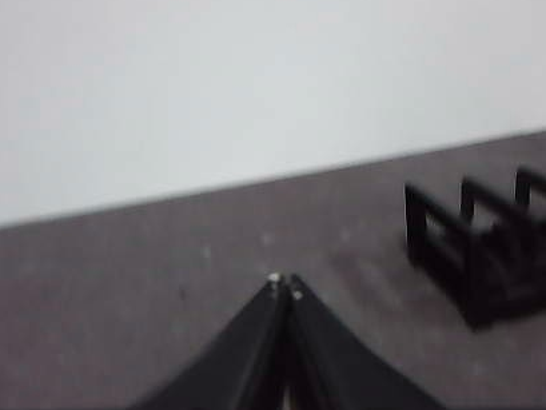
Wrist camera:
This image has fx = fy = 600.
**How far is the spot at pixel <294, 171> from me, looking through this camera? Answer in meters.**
0.835 meters.

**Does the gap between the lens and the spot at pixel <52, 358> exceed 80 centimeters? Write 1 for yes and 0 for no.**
0

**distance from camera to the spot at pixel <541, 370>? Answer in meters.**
0.402 meters.

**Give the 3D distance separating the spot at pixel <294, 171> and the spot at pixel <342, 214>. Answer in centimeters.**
16.8 centimeters.

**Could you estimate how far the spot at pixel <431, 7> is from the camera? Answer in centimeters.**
79.1 centimeters.

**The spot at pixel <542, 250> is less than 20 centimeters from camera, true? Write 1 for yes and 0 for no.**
0

